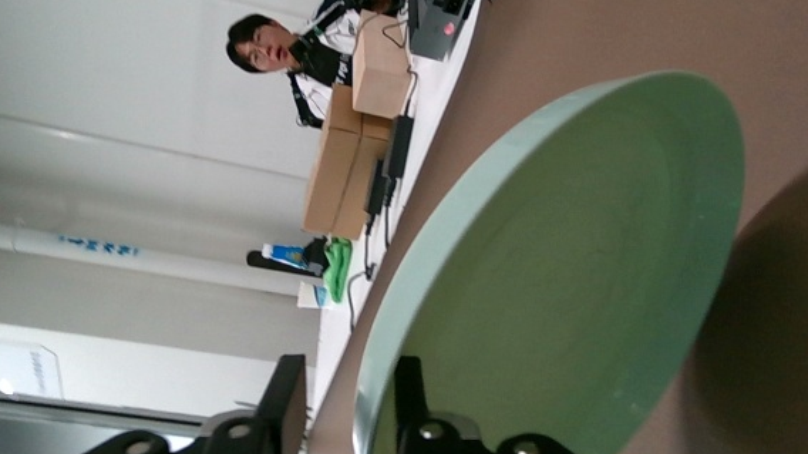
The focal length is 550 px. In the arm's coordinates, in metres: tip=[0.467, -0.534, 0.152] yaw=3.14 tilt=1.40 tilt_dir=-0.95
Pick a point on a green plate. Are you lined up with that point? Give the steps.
Green plate: pixel (549, 295)
Going straight down, the gripper lands at: (787, 442)
Error right in the image ~ 0.010 m, ignoring height (the point only appears left of the landing spot because of the viewpoint)
Error up in the image ~ 0.040 m
Image right, in the arm's axes = (cos(yaw), sin(yaw)) = (cos(3.14), sin(3.14)) = (-1.000, 0.002)
Image up, in the arm's axes = (-sin(yaw), cos(yaw)) = (-0.002, -1.000)
Move = error right * image right + error up * image up = 0.010 * (-1.000, 0.002) + 0.040 * (-0.002, -1.000) = (-0.010, -0.040) m
Goal = tip + move = (0.467, -0.534) + (-0.010, -0.040) = (0.457, -0.574) m
Distance to move = sqrt((-0.010)**2 + (-0.040)**2) = 0.041 m
Lined up (within 0.02 m)? 0.041 >= 0.02, so no
